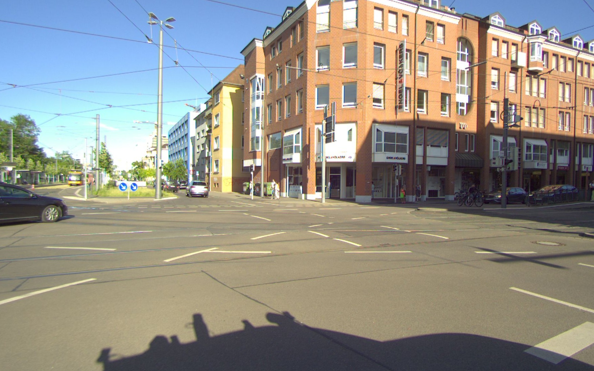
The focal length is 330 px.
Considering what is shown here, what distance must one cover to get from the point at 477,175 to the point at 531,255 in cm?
3743

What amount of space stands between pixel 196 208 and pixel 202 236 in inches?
296

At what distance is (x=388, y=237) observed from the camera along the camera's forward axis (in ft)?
29.3

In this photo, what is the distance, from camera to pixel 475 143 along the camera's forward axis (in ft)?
115

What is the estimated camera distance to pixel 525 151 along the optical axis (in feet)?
119

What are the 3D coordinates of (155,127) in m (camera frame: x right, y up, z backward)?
(-11.64, 4.61, -27.10)

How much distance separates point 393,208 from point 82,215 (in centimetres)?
1444

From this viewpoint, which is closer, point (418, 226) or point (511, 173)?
point (418, 226)

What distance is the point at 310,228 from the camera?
10.1 m

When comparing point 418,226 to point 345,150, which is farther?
point 345,150

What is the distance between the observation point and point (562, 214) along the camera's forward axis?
15.4m

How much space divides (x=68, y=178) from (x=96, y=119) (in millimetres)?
40047

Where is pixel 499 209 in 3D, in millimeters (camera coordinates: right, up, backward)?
(10288, -1199, -17226)

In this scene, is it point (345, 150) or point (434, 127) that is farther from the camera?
point (434, 127)

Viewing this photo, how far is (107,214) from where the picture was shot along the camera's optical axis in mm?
13378

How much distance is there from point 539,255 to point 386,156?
861 inches

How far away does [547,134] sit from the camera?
38.7 meters

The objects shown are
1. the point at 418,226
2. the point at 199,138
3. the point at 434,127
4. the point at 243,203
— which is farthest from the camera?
the point at 199,138

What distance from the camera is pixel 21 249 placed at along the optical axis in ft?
22.5

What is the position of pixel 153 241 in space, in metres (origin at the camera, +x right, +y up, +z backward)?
(-3.44, -1.29, -7.94)

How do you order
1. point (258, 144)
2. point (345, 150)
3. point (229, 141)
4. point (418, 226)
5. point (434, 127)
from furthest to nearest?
point (229, 141) → point (258, 144) → point (434, 127) → point (345, 150) → point (418, 226)

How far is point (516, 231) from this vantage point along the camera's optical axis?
1009 centimetres

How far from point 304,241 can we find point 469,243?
400 centimetres
